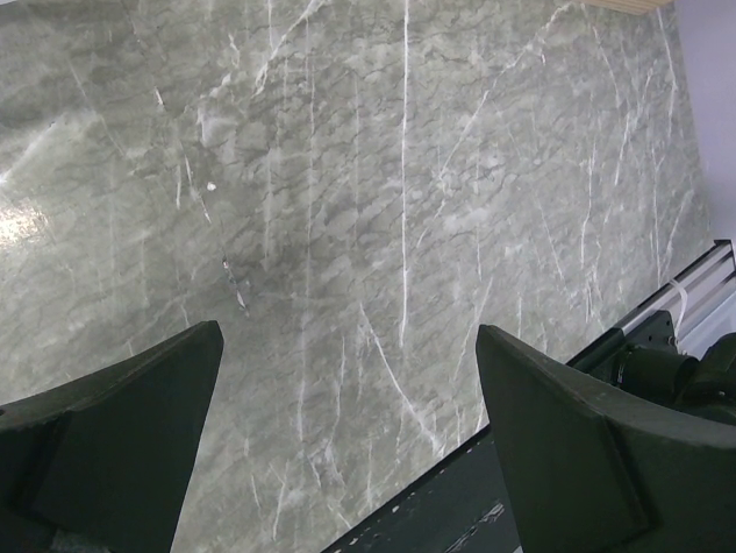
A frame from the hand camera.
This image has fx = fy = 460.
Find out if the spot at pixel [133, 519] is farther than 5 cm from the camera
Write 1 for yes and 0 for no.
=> 1
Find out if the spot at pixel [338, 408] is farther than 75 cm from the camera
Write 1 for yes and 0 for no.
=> 0
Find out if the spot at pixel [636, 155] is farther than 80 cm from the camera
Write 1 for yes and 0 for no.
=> 0
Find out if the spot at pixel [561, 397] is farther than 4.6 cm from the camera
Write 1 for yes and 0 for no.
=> 1
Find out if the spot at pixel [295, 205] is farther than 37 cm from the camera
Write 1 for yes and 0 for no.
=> 0
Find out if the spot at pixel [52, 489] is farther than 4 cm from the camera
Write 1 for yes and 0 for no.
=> 1
